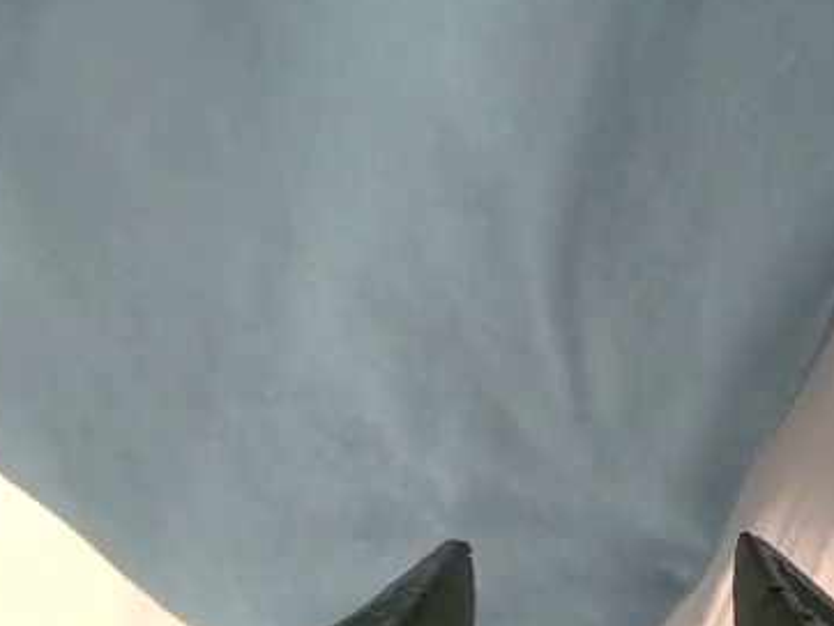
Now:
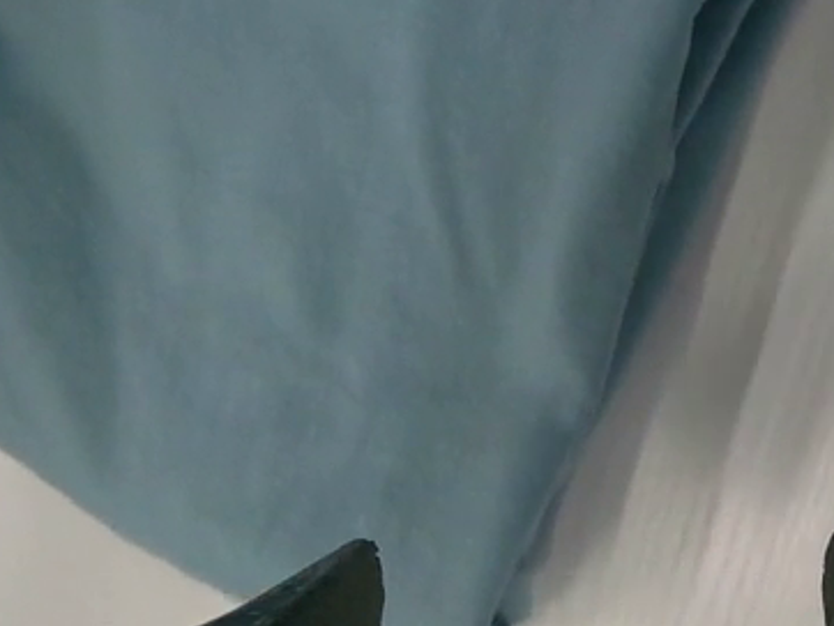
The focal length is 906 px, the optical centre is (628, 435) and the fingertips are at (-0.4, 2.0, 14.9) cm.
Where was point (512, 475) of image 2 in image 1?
[614, 619]
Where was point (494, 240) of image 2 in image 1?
[619, 382]
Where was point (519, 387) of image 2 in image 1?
[629, 531]
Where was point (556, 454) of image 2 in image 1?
[666, 604]
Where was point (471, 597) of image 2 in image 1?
out of view
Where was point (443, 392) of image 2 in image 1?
[545, 524]
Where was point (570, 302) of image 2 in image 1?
[692, 453]
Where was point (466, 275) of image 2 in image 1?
[582, 409]
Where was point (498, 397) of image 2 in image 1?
[605, 537]
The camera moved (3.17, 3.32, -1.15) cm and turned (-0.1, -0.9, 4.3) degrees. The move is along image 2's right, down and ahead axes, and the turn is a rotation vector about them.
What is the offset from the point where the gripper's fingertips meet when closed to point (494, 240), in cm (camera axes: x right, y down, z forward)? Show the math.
Match in image 1: (619, 382)
Lens distortion: small
Without the rotation = (619, 382) rotated by (0.1, 0.9, -4.3) degrees = (629, 381)
Shift in y = 381 − 240 = 141 px
Pixels from centre = 381 − 435 = -54 px
Depth = (focal length × move down − pixels from centre × move ahead) / shift = (906 × 3.32 − (-54) × (-1.15)) / 141 = (3007.92 − 62.1) / 141 = 2945.82 / 141 = 20.9 cm
Right of the camera = (x − centre x) × depth / focal length = (494 − 628) × 20.9 / 906 = -3.1 cm
Down from the camera = (y − centre y) × depth / focal length = (240 − 435) × 20.9 / 906 = -4.5 cm
From the fingertips = (right, down, depth) − fingertips = (-3.1, -4.5, 20.9) − (-0.4, 2.0, 14.9) = (-2.7, -6.5, 6.0) cm
Between the fingers? no
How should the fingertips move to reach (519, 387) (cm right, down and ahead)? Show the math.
Match in image 1: (629, 531)
Lens distortion: small
Without the rotation = (629, 531) rotated by (0.1, 0.9, -4.3) degrees = (650, 529)
Shift in y = 529 − 387 = 142 px
Pixels from centre = 529 − 435 = 94 px
Depth = (focal length × move down − pixels from centre × move ahead) / shift = (906 × 3.32 − 94 × (-1.15)) / 142 = (3007.92 − (-108.1)) / 142 = 3116.02 / 142 = 21.9 cm
Right of the camera = (x − centre x) × depth / focal length = (519 − 628) × 21.9 / 906 = -2.6 cm
Down from the camera = (y − centre y) × depth / focal length = (387 − 435) × 21.9 / 906 = -1.2 cm
From the fingertips = (right, down, depth) − fingertips = (-2.6, -1.2, 21.9) − (-0.4, 2.0, 14.9) = (-2.2, -3.2, 7.0) cm
Between the fingers? no
